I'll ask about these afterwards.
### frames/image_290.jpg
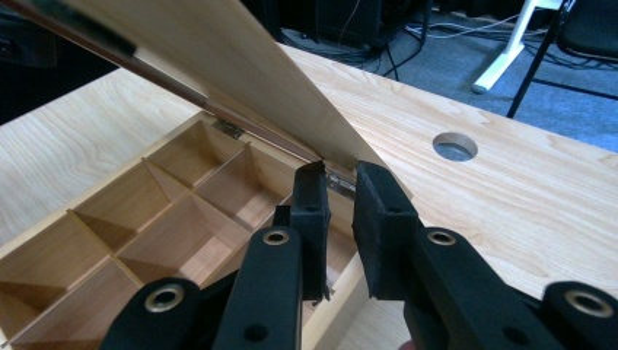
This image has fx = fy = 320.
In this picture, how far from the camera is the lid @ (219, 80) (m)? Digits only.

0.069

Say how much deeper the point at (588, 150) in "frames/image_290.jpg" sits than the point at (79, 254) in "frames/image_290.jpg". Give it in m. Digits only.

0.079

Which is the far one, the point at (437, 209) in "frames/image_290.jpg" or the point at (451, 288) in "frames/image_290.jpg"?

point at (437, 209) in "frames/image_290.jpg"

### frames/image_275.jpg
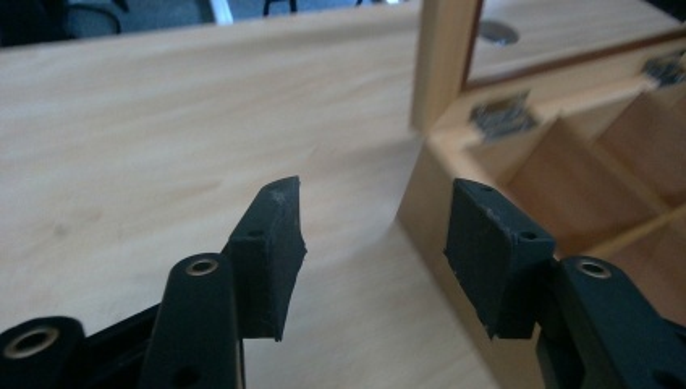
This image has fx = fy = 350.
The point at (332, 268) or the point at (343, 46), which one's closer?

point at (332, 268)

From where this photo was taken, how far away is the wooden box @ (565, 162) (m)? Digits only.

0.189

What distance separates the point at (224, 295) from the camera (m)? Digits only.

0.062

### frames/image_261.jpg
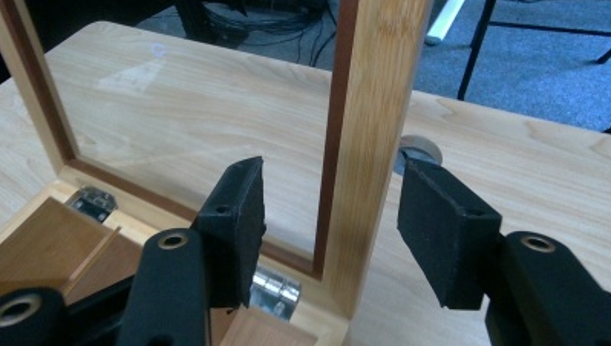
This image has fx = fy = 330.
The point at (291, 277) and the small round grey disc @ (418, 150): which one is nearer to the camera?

point at (291, 277)

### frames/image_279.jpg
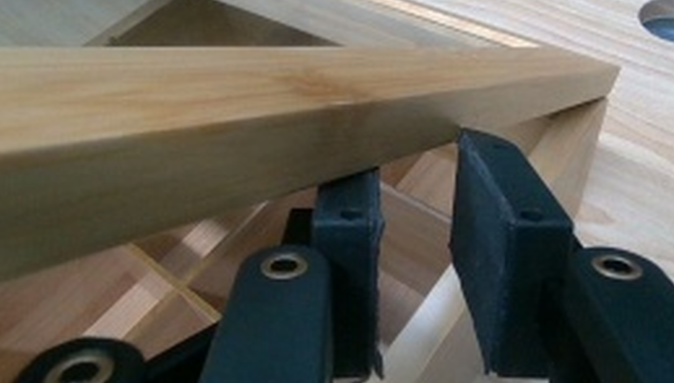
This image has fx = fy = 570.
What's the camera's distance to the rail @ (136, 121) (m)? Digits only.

0.059

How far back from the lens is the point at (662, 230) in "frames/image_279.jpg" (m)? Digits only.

0.252

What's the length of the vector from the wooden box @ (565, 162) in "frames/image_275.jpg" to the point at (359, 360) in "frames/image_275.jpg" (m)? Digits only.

0.151

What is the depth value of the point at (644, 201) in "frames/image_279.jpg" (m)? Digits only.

0.262

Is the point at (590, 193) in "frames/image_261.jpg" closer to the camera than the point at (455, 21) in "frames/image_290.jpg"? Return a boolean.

True

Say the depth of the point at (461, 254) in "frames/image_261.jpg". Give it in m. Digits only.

0.077

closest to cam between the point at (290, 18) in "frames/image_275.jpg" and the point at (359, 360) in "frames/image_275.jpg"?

point at (359, 360) in "frames/image_275.jpg"

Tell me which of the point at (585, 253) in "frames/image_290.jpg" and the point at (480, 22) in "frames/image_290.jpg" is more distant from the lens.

point at (480, 22) in "frames/image_290.jpg"

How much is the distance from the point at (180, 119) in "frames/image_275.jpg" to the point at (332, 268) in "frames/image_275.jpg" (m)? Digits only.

0.166

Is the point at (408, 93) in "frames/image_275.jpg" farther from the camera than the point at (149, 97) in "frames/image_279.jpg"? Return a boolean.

True

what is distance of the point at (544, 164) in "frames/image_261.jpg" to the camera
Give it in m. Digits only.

0.281

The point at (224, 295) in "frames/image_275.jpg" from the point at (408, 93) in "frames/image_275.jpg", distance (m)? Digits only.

0.277

